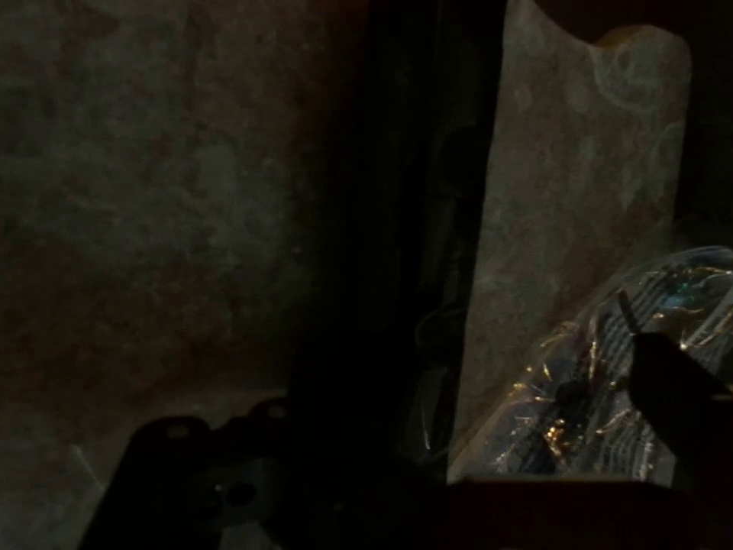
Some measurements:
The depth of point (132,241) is 5.0 in.
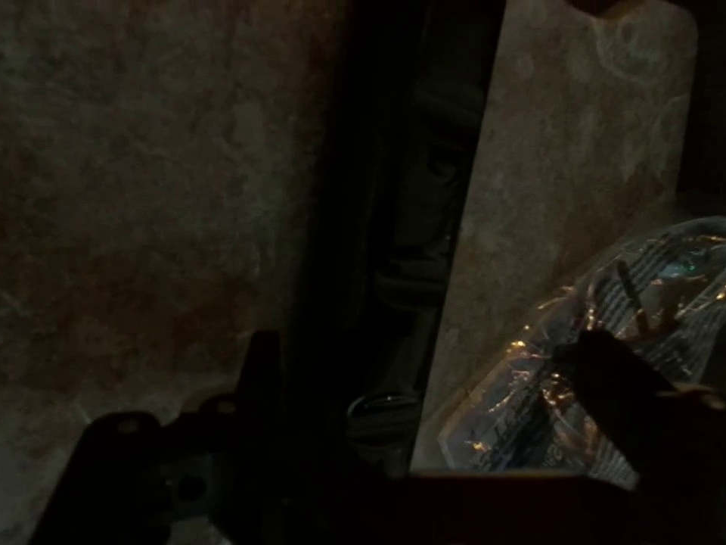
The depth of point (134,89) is 5.1 in.
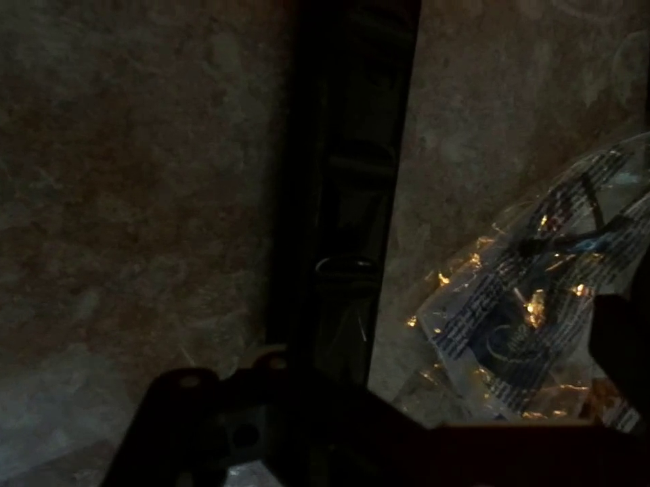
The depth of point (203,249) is 7.7 in.
